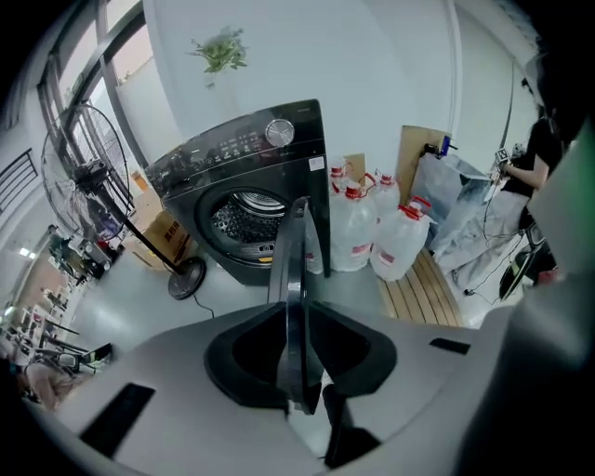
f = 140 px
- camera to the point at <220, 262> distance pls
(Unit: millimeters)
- I'd say 680 millimeters.
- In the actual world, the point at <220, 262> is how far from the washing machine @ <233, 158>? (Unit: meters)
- I'd say 0.556 meters.
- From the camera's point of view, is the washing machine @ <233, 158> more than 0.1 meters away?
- yes
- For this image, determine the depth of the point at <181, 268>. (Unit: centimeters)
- Roughly 103.6 centimeters from the viewpoint.
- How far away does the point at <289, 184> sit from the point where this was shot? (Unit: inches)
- Roughly 15.0 inches from the viewpoint.
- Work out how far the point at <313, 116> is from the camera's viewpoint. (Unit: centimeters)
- I'd estimate 25.8 centimeters.
